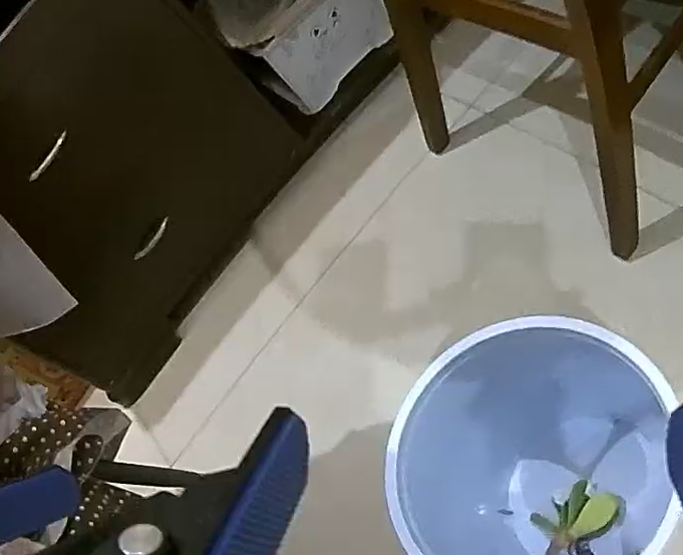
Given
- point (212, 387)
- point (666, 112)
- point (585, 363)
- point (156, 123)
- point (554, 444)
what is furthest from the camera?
point (212, 387)

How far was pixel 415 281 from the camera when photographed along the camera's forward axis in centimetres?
89.1

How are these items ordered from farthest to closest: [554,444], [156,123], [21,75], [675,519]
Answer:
[156,123] > [21,75] > [554,444] > [675,519]

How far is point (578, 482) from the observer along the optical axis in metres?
0.631

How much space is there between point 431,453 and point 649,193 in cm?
47.8

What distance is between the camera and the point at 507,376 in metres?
0.559

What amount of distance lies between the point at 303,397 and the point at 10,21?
26.64 inches

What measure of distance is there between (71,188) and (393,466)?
63.2cm

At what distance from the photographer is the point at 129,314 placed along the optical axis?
1019mm

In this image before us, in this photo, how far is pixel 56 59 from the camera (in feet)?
2.413

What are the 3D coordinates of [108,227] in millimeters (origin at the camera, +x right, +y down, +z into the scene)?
(-369, -74, 920)

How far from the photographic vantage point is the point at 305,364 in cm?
92.8

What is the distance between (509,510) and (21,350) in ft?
2.654

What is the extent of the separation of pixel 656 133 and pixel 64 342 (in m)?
0.984

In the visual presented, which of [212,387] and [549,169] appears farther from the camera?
[212,387]

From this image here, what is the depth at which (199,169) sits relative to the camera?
0.968m

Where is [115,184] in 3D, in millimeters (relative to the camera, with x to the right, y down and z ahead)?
(-349, -135, 891)

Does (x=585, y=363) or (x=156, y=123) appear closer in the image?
(x=585, y=363)

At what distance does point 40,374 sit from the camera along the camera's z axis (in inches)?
42.34

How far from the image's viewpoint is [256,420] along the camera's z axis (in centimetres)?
93.4

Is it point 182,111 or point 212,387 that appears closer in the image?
point 182,111

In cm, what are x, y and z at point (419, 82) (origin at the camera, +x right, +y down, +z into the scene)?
(10.7, -28.1, 86.0)

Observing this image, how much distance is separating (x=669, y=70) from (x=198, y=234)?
81.0cm
